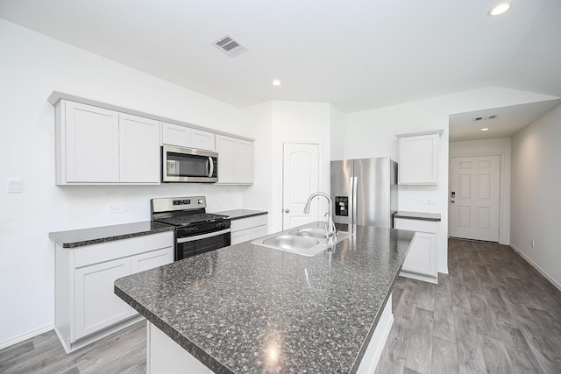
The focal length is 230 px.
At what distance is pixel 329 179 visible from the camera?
3.83 m

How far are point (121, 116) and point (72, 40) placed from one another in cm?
80

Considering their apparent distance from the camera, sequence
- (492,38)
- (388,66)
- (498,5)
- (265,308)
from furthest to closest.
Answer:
(388,66) → (492,38) → (498,5) → (265,308)

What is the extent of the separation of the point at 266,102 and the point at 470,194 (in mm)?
5217

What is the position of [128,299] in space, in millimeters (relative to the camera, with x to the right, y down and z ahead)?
(-590, 439, 901)

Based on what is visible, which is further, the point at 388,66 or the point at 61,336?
the point at 388,66

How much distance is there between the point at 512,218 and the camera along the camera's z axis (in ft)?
16.0

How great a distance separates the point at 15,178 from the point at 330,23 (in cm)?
297

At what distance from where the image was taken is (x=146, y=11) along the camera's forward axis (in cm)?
182

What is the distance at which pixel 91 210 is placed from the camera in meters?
2.35

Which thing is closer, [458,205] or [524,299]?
[524,299]

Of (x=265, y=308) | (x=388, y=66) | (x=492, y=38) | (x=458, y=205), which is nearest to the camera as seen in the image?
(x=265, y=308)

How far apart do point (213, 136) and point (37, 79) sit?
170cm

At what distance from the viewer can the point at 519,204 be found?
174 inches

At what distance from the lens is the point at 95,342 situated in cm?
197

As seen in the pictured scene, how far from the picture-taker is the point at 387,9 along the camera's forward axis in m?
1.79

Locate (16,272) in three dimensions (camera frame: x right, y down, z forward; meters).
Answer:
(-2.24, 0.73, 1.97)

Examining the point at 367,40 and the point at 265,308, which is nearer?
the point at 265,308

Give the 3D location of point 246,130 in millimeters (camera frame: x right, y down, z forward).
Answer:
(-584, -985, 4016)

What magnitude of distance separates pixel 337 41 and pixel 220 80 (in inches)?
60.5

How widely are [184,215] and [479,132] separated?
18.5 ft

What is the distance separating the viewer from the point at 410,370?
171cm

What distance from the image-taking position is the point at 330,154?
3.79 m
